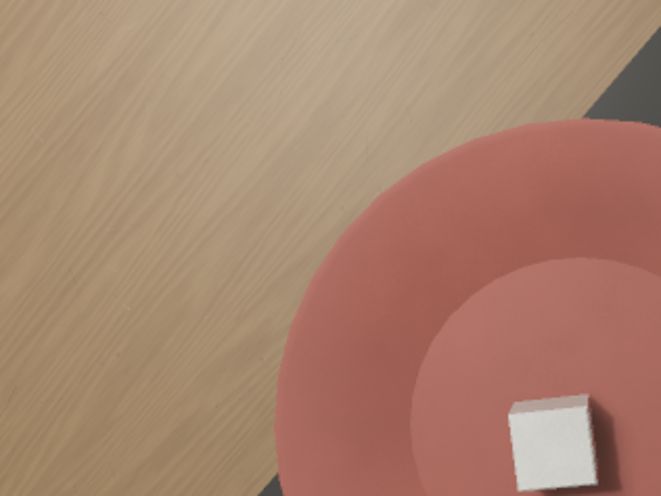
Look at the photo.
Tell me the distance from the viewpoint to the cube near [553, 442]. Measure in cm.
30.1 centimetres
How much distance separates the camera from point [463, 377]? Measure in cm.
33.1 centimetres
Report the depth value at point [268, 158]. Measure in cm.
35.1 centimetres
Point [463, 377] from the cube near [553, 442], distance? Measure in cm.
4.1 centimetres
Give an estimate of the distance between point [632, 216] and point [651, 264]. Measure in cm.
1.7 centimetres
